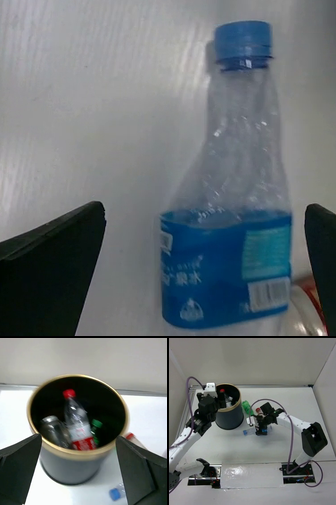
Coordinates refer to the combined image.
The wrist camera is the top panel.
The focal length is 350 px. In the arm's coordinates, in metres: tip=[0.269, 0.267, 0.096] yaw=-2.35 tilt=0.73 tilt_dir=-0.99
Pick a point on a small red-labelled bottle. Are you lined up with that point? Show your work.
Small red-labelled bottle: pixel (316, 320)
Where the gripper would land if lowered straight down: (186, 175)
Error right in the picture ≈ 0.073 m
Error up in the picture ≈ -0.082 m
Picture right, in the arm's axes = (cos(yaw), sin(yaw)) = (cos(-2.35), sin(-2.35)) = (-0.703, -0.711)
Picture up, in the arm's axes = (-sin(yaw), cos(yaw)) = (0.711, -0.703)
Move = error right * picture right + error up * picture up = 0.073 * (-0.703, -0.711) + (-0.082) * (0.711, -0.703) = (-0.110, 0.006) m
Goal = tip + move = (0.269, 0.267) + (-0.110, 0.006) = (0.159, 0.273) m
Distance to move = sqrt((-0.110)^2 + 0.006^2) = 0.110 m
Lined up (within 0.02 m)? 0.110 >= 0.02, so no
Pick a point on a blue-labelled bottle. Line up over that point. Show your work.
Blue-labelled bottle: pixel (231, 249)
Where the gripper would land if lowered straight down: (186, 175)
Error right in the picture ≈ 0.024 m
Error up in the picture ≈ -0.038 m
Picture right, in the arm's axes = (cos(yaw), sin(yaw)) = (cos(-2.35), sin(-2.35)) = (-0.703, -0.711)
Picture up, in the arm's axes = (-sin(yaw), cos(yaw)) = (0.711, -0.703)
Move = error right * picture right + error up * picture up = 0.024 * (-0.703, -0.711) + (-0.038) * (0.711, -0.703) = (-0.044, 0.010) m
Goal = tip + move = (0.269, 0.267) + (-0.044, 0.010) = (0.225, 0.277) m
Distance to move = sqrt((-0.044)^2 + 0.010^2) = 0.045 m
Lined up to begin with (within 0.02 m)? 0.045 >= 0.02, so no
